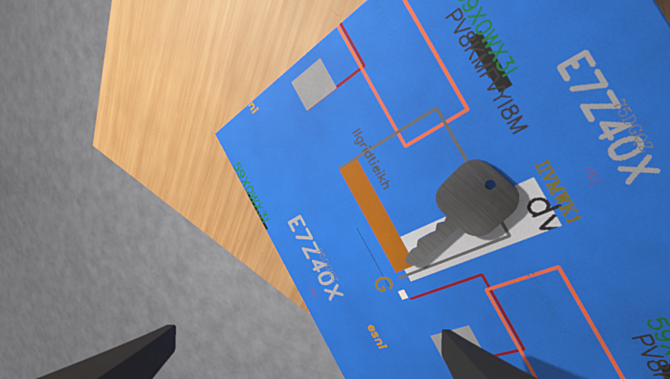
I'd like the distance from the camera to the spot at pixel (87, 332). Roughly is fine. Answer: 2.06 meters
How far is the box at (444, 106) from me, looking through this camera? Roughly is fine. Answer: 0.15 meters
closest to cam between the key at (468, 205) and the spot at pixel (278, 95)? Answer: the key at (468, 205)
Does the spot at pixel (168, 4) or the spot at pixel (31, 168) sit farther from the camera? Answer: the spot at pixel (31, 168)
how far the key at (468, 205) from the box at (444, 106)
Roughly is fine. Answer: 0.04 meters
